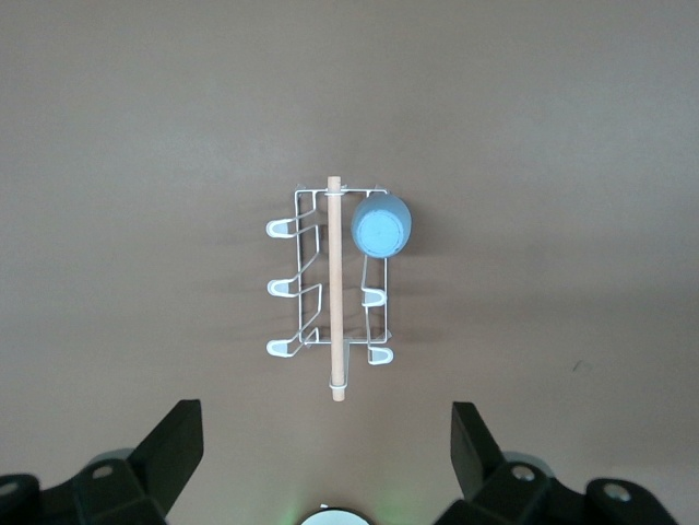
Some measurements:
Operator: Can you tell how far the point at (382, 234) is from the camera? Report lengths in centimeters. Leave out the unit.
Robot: 46.1
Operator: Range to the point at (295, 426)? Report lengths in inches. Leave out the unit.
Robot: 26.9
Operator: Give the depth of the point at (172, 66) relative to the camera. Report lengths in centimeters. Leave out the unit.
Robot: 58.8
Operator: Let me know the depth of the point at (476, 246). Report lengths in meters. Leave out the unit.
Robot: 0.622
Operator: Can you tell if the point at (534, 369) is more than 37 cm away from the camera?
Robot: yes
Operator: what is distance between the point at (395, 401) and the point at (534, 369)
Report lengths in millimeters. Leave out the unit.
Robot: 221
